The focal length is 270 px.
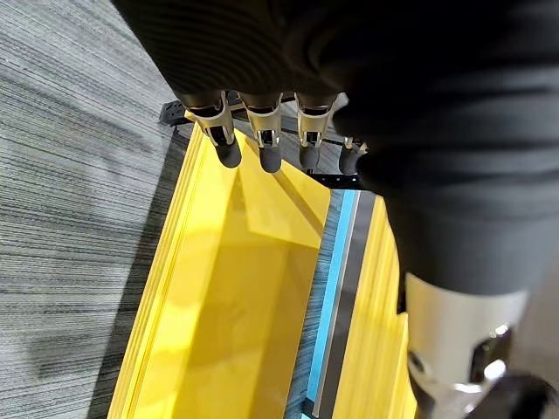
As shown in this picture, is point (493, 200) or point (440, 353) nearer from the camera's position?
point (493, 200)

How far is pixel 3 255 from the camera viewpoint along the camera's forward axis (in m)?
0.410

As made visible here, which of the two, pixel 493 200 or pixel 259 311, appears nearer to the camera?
pixel 493 200

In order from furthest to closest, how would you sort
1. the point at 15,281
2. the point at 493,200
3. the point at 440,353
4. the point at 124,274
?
the point at 124,274
the point at 15,281
the point at 440,353
the point at 493,200

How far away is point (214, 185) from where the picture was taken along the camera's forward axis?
46.0cm

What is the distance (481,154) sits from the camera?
0.047 m

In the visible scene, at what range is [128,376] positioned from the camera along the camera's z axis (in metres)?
0.371

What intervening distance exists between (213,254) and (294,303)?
285mm

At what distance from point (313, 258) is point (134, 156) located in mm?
476

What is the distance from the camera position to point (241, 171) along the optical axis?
0.509 metres

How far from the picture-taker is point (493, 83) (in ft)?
0.140

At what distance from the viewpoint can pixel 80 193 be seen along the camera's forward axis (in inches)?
18.76

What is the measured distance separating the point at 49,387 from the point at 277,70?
629 millimetres

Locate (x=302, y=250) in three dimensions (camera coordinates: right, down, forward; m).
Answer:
(0.043, 0.063, 0.691)

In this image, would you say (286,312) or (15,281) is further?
(286,312)

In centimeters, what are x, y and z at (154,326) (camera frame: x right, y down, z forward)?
(-18.4, 14.1, 38.3)

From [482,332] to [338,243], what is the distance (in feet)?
3.407

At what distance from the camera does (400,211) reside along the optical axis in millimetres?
61

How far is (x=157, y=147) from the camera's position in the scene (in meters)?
0.570

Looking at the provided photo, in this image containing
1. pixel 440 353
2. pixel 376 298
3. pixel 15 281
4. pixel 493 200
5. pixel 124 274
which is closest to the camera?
pixel 493 200

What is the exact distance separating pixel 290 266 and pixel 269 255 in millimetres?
85

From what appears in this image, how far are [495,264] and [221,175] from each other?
45.3 cm

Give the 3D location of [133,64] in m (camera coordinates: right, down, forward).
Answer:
(-0.293, -0.310, 0.527)
